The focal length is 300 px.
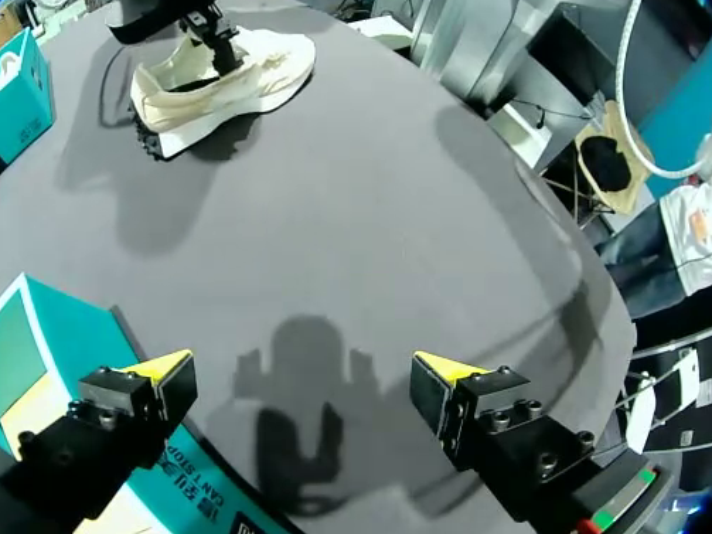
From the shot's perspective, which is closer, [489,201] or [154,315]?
[154,315]

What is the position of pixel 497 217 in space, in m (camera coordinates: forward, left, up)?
(0.390, -0.204, 0.067)

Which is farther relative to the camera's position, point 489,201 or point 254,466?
point 489,201

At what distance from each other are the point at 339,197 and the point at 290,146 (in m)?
0.094

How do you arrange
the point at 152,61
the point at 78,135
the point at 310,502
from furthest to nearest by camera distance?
the point at 152,61, the point at 78,135, the point at 310,502

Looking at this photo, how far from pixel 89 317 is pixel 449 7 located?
0.919 metres

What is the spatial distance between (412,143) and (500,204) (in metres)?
0.157

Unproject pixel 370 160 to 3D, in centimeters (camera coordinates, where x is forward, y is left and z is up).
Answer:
(36.8, -2.0, 13.6)

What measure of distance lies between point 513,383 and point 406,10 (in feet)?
4.693

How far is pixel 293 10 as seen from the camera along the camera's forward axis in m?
0.477

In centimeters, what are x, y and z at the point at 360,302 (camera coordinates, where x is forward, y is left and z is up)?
(30.8, -0.5, -3.6)

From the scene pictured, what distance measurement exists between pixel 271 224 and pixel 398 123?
24.4cm

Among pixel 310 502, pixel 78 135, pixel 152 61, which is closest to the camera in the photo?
pixel 310 502

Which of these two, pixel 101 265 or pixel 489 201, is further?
pixel 489 201

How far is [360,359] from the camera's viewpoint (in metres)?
0.290

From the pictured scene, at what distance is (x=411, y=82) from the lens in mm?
448

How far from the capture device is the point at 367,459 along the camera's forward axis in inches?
10.19

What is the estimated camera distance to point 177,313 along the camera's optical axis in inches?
10.19

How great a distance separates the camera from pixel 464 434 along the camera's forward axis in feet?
0.234

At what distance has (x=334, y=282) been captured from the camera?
0.308 metres

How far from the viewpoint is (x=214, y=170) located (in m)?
0.316

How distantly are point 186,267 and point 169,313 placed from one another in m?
0.053

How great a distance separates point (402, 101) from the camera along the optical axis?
0.424 metres
